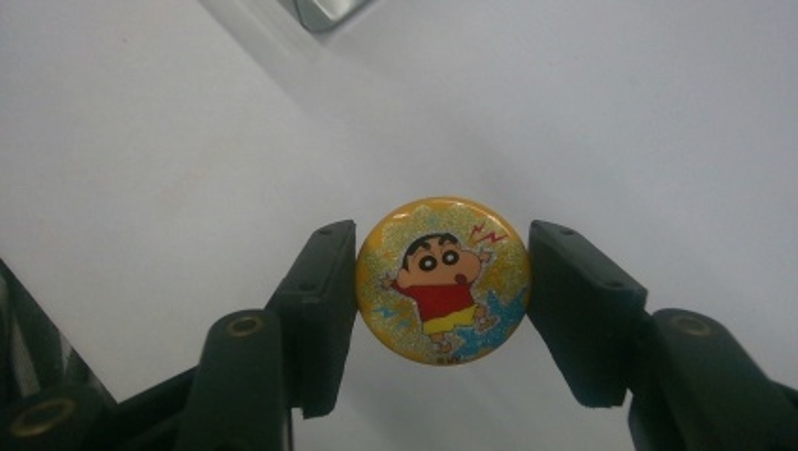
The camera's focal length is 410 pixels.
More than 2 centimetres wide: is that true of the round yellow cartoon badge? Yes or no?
Yes.

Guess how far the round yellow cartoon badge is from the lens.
The picture puts the round yellow cartoon badge at a depth of 8.3 centimetres.

